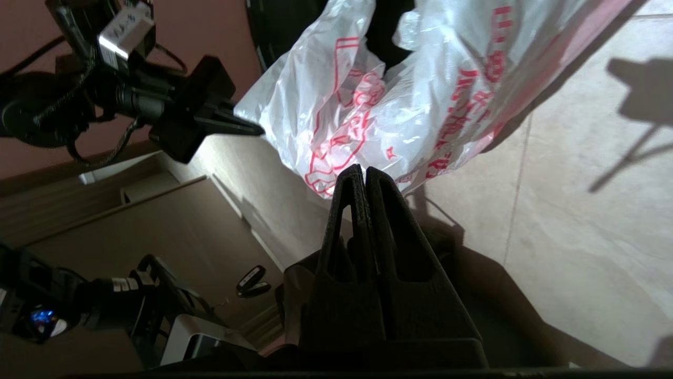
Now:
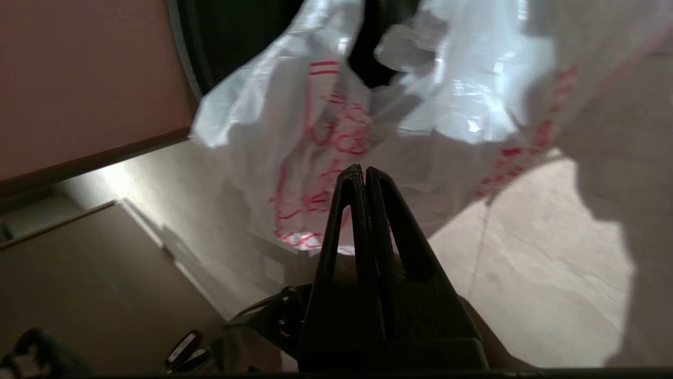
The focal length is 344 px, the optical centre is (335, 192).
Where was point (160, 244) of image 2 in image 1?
[240, 214]
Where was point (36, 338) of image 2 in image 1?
[151, 261]
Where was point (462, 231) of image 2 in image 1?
[497, 197]
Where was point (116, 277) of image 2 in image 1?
[205, 239]
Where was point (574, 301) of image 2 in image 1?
[605, 267]
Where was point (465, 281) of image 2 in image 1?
[499, 247]
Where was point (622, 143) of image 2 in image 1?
[648, 106]
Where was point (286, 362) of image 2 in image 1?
hidden
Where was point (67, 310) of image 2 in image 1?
[168, 261]
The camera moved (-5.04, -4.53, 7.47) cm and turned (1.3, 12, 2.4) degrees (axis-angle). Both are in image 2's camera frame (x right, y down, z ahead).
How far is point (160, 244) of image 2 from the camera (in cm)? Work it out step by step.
Match in image 1: (240, 214)
Lens distortion: small
With the camera's turn undone = (240, 214) rotated by (-1.3, -12, -2.4) degrees = (157, 230)
Parallax in y = 230 - 244 = -14 px
Pixels from centre = 230 - 192 = 38 px
Depth = (focal length * move down - pixels from centre * move ahead) / parallax = (344 * (-4.53) - 38 * 7.47) / (-14) = (-1558.32 - 283.86) / (-14) = -1842.18 / (-14) = 131.6 cm
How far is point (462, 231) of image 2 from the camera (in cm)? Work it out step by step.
Match in image 1: (497, 197)
Lens distortion: small
With the camera's turn undone = (497, 197) rotated by (-1.3, -12, -2.4) degrees = (416, 199)
Parallax in x = 416 - 462 = -46 px
Pixels from centre = 416 - 335 = 81 px
Depth = (focal length * move right - pixels from centre * move ahead) / parallax = (344 * (-5.04) - 81 * 7.47) / (-46) = (-1733.76 - 605.07) / (-46) = -2338.83 / (-46) = 50.8 cm
